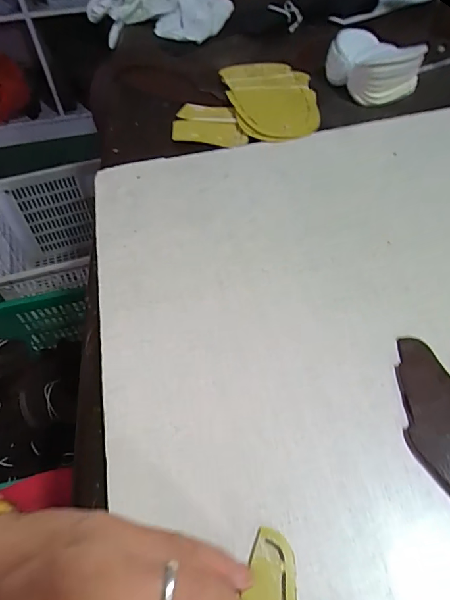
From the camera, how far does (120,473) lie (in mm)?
230

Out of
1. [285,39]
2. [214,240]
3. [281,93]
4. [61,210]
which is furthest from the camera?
[61,210]

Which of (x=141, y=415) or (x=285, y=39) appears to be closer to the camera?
(x=141, y=415)

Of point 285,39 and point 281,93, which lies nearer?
point 281,93

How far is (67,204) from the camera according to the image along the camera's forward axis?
1336 millimetres

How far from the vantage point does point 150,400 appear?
0.260 metres

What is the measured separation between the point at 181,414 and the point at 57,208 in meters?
1.264

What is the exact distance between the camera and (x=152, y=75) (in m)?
0.574

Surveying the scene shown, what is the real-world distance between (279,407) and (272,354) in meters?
0.039

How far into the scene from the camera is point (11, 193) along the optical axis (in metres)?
1.254

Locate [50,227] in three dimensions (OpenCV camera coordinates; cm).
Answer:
(-58.7, -24.3, 138.4)

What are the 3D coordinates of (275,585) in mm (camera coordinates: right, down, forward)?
(24, 134, 193)

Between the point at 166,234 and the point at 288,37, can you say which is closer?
the point at 166,234

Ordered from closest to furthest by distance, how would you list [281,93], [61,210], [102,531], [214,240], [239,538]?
[102,531] → [239,538] → [214,240] → [281,93] → [61,210]

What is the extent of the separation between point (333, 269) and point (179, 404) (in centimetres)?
15.9

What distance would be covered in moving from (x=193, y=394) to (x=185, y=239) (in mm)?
151

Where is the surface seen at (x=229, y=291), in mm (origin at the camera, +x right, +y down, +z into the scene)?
(4, -6, 318)

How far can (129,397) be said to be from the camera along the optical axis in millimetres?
262

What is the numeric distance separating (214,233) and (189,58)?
41.5cm

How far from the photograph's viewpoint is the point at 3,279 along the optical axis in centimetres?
97.3

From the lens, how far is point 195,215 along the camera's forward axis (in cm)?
37.6

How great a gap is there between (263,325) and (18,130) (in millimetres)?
2113

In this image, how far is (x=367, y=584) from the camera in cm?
19.6
